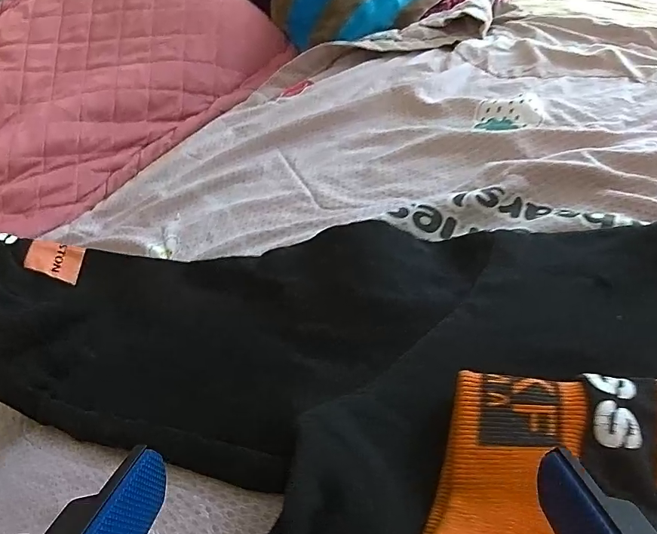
Straight-line distance, the black sweatshirt @ (280,319) to the surface at (66,336) in centimetres? 13.7 centimeters
From the camera, how far is the surface at (459,531) in centimetres? 12.3 centimeters
